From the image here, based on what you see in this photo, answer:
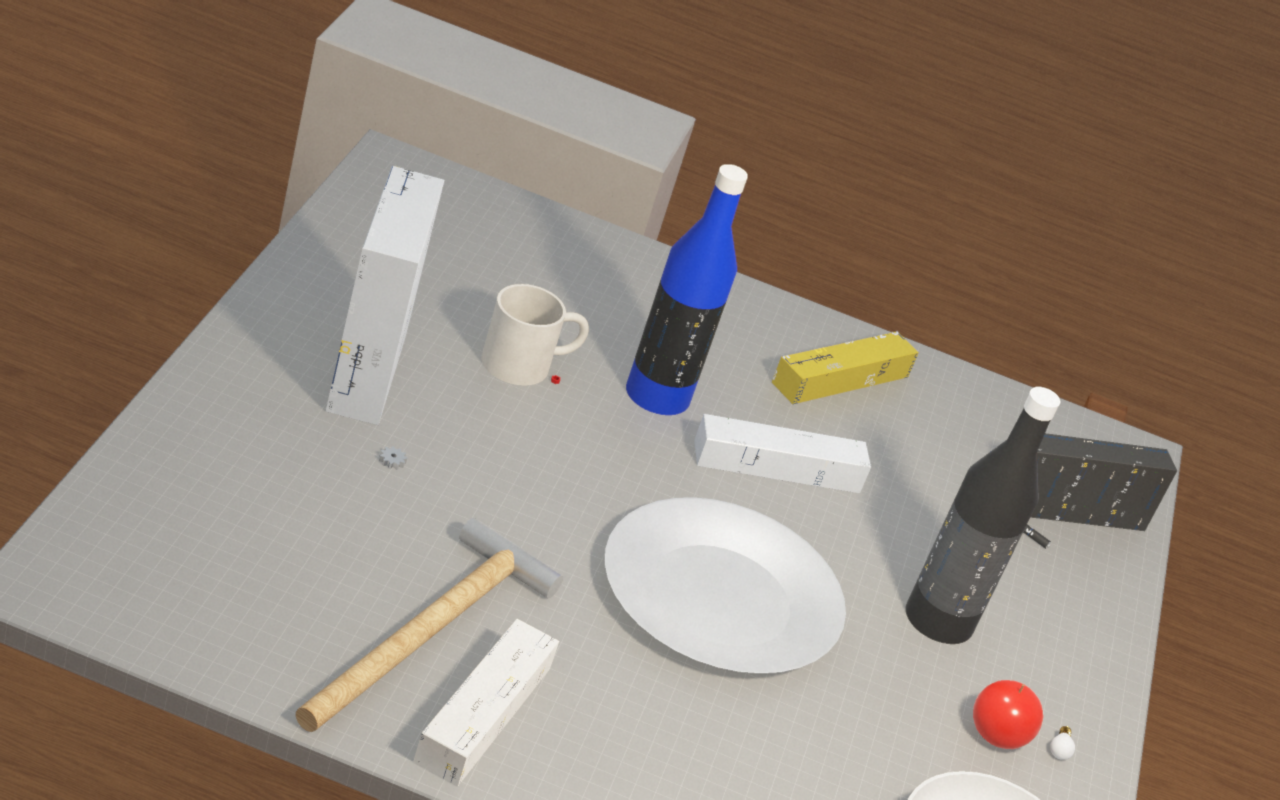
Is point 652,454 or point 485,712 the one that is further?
point 652,454

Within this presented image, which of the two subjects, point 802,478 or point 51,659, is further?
point 802,478

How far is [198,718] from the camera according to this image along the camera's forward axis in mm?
1937

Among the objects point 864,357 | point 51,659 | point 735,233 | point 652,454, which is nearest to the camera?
point 51,659

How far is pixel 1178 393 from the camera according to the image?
4.42 meters

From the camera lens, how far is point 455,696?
195.7 cm

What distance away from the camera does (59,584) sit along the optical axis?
1.99m

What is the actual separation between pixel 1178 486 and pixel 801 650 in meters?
2.18

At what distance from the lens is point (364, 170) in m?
2.67

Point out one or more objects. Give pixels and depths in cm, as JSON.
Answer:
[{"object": "box", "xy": [1101, 482], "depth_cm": 244.4}]

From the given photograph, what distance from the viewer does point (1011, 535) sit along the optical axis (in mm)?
2169

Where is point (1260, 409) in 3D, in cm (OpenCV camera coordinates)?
(126.9, 1.9, 446.0)

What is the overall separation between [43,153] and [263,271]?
5.772 feet

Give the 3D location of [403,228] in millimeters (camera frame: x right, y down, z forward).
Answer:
(-239, -173, 2205)

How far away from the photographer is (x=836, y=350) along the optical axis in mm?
2555

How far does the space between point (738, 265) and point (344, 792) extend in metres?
1.68

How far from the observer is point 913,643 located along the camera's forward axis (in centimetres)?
224.1

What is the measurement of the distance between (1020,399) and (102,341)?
1.70m
